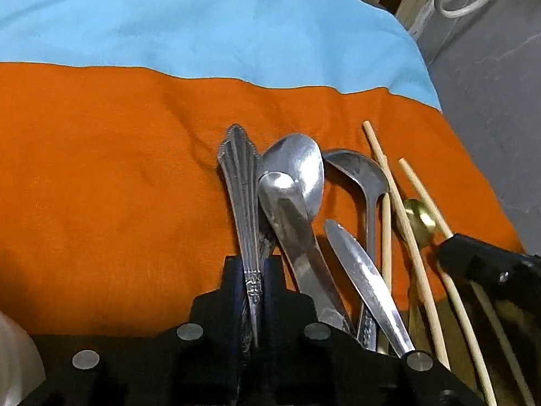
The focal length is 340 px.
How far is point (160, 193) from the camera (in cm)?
14.4
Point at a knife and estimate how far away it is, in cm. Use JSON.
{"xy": [348, 250], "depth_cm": 13.2}
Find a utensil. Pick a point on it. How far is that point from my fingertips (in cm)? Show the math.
Where the fingertips would meet: at (248, 268), depth ~ 13.1 cm
Utensil: at (281, 200), depth ~ 14.9 cm
Forward = object depth - fingertip depth = 14.9 - 13.1 = 1.8 cm
Right of the fingertips ~ 1.5 cm
Down from the fingertips ~ -2.6 cm
Straight-line distance = sqrt(forward**2 + right**2 + down**2) = sqrt(1.8**2 + 1.5**2 + (-2.6)**2) = 3.5 cm
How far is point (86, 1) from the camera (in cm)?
20.4
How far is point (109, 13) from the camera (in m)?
0.205
